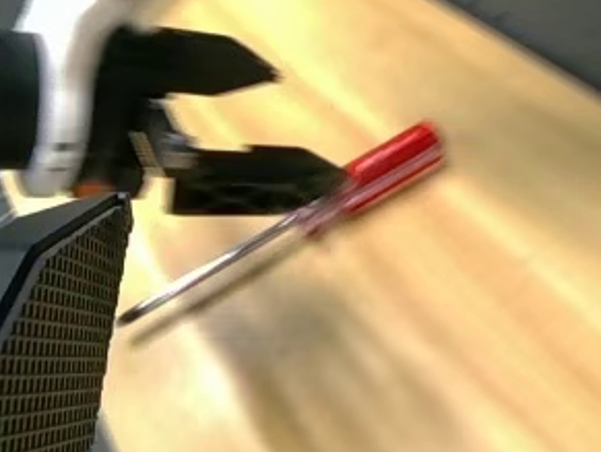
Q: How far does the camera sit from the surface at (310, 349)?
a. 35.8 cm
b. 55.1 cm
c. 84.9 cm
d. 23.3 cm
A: a
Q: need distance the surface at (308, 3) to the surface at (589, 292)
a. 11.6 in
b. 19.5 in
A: a
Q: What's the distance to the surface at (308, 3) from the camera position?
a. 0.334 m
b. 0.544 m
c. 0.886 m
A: b
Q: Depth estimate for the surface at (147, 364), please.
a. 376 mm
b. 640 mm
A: a
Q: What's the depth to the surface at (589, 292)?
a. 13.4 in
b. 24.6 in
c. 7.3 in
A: a
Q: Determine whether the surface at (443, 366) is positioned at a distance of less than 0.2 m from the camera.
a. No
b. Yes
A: a
